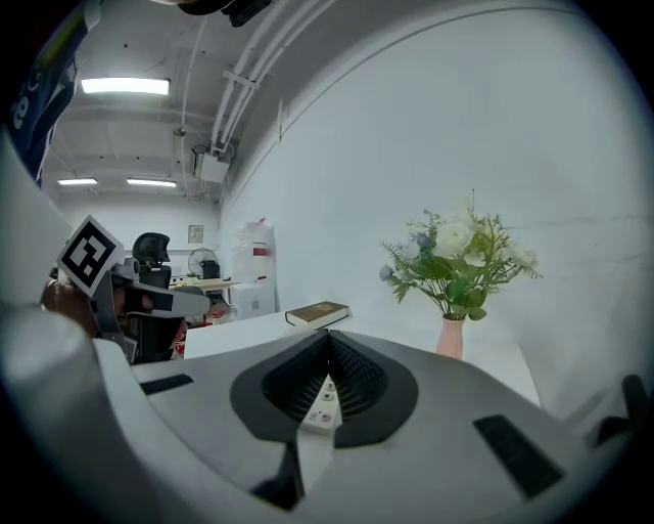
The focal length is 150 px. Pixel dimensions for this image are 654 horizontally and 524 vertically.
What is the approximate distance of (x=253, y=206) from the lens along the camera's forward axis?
161.1 centimetres

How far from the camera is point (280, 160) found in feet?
3.796

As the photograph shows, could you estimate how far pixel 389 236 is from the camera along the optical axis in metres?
0.513

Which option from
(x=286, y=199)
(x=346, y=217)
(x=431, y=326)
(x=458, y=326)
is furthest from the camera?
(x=286, y=199)

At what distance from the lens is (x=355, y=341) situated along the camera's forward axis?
89 mm

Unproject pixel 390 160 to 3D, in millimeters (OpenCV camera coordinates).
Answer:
(236, -351, 494)

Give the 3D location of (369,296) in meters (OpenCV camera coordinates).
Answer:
(0.163, 0.158, 0.571)

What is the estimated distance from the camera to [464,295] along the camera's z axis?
7.23 inches

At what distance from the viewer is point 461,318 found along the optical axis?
0.700ft

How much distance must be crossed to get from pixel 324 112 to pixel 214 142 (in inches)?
85.65

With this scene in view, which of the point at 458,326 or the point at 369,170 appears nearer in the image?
the point at 458,326

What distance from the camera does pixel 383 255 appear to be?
53.0cm

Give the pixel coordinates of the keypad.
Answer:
(320, 398)

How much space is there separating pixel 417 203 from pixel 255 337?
69.7 cm

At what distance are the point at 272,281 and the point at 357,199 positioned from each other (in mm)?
913

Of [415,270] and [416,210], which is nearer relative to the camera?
[415,270]

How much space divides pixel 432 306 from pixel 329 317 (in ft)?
1.185

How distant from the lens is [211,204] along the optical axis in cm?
430.2
